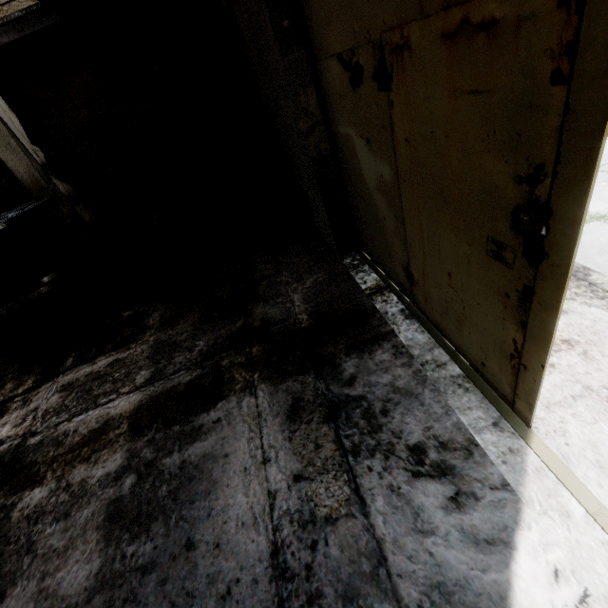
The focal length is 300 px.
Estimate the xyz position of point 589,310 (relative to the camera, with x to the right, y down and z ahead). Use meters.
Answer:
(2.49, 0.05, 2.66)

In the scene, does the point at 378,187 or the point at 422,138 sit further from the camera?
the point at 378,187

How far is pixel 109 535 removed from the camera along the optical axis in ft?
7.27

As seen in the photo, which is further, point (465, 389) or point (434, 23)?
point (465, 389)

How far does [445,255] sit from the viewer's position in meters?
1.99

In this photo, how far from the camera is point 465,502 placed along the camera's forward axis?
1706mm

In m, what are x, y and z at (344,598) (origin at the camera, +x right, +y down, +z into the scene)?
(0.21, 1.52, 1.57)

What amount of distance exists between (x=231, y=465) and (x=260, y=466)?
25 cm

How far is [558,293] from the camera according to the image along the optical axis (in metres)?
1.24

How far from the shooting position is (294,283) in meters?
3.97

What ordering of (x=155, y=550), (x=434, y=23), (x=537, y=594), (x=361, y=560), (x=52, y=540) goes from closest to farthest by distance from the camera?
(x=434, y=23), (x=537, y=594), (x=361, y=560), (x=155, y=550), (x=52, y=540)

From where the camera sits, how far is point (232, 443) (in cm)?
247

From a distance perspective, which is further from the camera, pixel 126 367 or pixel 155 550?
pixel 126 367

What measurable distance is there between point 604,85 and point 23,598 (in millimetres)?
3968

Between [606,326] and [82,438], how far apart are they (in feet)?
16.0

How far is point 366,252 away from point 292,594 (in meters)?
3.24

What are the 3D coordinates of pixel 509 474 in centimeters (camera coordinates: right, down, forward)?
(118, 97, 174)

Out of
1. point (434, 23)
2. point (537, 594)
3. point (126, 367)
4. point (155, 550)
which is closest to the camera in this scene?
point (434, 23)

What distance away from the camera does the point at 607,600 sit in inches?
51.3

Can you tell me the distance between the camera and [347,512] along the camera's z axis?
1.85m

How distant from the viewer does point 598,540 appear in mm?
1441

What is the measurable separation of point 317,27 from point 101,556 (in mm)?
4306

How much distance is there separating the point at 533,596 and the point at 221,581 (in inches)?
63.3
